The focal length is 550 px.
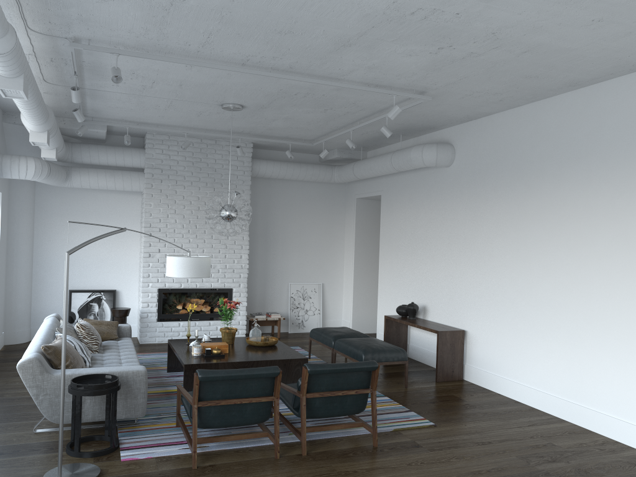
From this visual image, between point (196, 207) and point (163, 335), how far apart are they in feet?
6.70

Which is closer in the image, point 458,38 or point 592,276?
point 458,38

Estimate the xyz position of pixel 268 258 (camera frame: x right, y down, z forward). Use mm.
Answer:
(-882, 356, 9720)

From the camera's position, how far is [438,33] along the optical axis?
406cm

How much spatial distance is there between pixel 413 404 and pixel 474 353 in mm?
1354

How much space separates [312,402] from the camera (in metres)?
4.41

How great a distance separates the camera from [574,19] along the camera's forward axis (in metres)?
3.73

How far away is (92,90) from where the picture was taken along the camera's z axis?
6.03m

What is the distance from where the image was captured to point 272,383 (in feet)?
14.0

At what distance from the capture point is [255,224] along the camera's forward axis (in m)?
9.63

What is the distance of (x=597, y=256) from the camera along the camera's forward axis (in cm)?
508

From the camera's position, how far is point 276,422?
4.21 meters

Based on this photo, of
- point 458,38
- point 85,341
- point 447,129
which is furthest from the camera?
point 447,129

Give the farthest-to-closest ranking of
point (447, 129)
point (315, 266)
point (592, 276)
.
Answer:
point (315, 266) > point (447, 129) > point (592, 276)

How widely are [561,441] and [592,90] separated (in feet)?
10.6

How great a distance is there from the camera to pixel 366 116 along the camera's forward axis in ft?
22.4

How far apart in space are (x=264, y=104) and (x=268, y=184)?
339 centimetres

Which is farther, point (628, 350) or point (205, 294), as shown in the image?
point (205, 294)

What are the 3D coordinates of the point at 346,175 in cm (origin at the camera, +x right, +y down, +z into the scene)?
(48, -106, 930)

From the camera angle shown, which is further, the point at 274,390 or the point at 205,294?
the point at 205,294

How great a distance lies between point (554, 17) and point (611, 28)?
48 cm

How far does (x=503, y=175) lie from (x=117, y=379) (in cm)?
458

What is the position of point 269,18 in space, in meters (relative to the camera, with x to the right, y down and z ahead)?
(-0.34, -1.55, 3.89)
